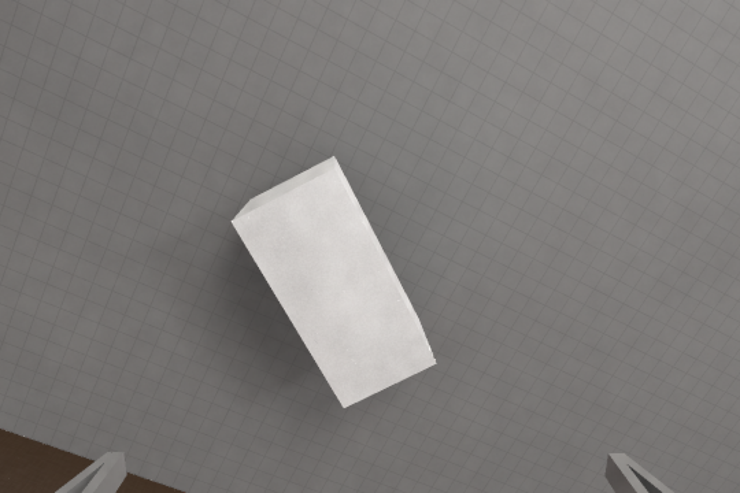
Prompt: Looking at this frame, how far are the fingertips from the block? In cm, please. Roughly is fine. Return JSON.
Response: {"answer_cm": 12}

Prompt: Lateral offset direction of pixel (329, 238) relative to the TCP: left or right? Return JSON.
Response: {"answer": "left"}

Prompt: Would you say pixel (561, 404) is less than 56 centimeters from the gripper's fingertips? Return JSON.
Response: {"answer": true}

Prompt: Fingertips to pixel (384, 222): how far? In cm, please. Roughly is fine. Return JSON.
Response: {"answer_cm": 17}

